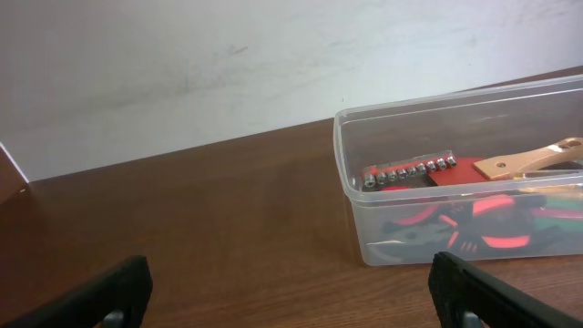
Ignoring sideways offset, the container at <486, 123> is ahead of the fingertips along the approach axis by 28.8 cm.
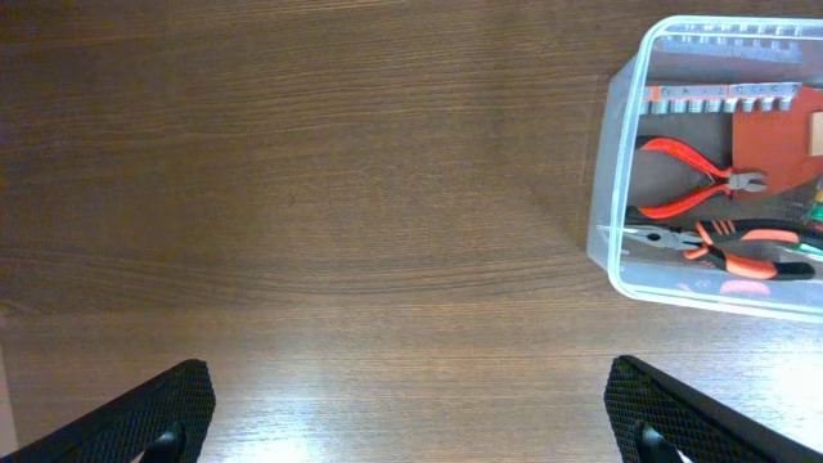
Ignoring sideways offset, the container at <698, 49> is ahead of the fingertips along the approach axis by 26.8 cm.
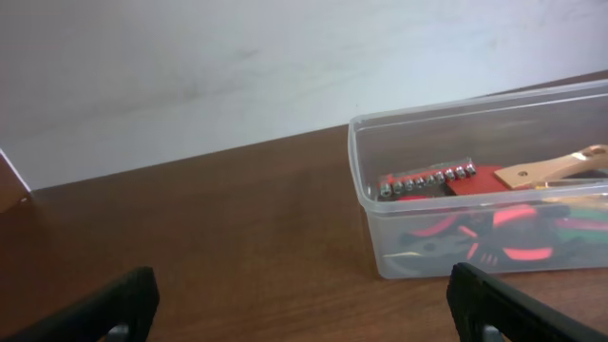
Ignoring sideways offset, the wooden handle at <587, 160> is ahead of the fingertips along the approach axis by 24.9 cm.
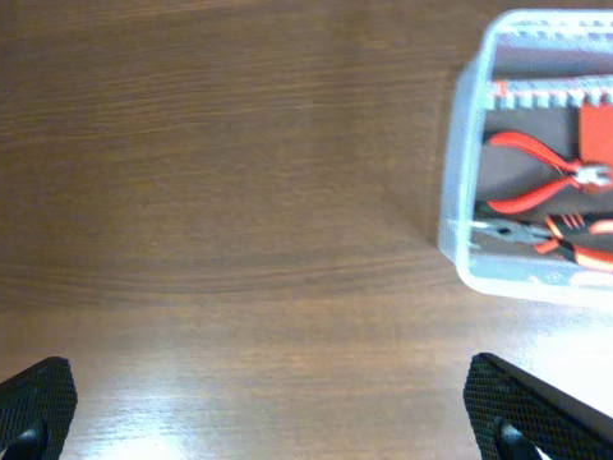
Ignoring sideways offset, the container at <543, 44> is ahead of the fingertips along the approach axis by 28.5 cm.
